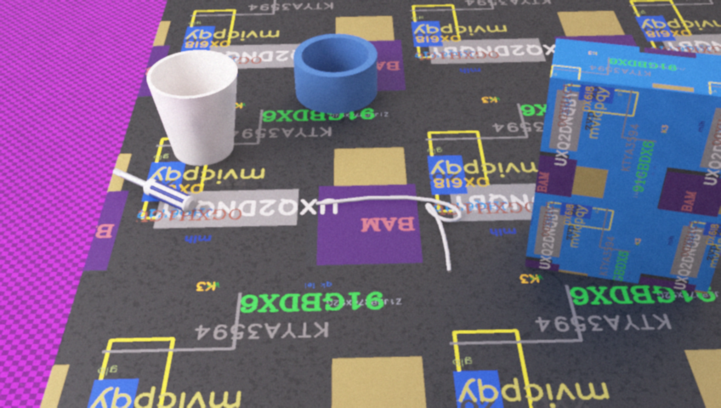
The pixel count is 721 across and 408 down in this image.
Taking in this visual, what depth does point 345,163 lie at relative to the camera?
95.2 centimetres

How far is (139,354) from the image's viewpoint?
757mm

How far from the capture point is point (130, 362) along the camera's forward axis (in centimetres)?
75.1

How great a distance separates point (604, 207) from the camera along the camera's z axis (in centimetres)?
76.6

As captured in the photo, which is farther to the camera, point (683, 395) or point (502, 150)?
point (502, 150)

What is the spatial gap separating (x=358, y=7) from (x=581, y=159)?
21.82 inches

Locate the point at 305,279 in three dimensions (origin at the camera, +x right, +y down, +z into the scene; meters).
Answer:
(-0.049, 0.068, 0.822)

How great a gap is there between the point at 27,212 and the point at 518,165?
4.437 feet

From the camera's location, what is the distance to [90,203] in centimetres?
198.9

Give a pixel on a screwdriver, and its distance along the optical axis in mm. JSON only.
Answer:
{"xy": [161, 192], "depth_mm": 895}

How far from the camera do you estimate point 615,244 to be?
31.00 inches

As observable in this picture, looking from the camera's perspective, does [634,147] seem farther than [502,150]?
No

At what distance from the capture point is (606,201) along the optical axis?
761 mm

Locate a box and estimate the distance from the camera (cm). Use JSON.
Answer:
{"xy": [630, 167], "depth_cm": 73.4}

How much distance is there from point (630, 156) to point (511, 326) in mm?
172

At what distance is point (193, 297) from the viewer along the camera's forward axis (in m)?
0.807

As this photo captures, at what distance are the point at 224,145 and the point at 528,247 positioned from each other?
336mm

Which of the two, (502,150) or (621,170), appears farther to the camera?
(502,150)

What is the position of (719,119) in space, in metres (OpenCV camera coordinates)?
(0.270, -0.064, 0.688)
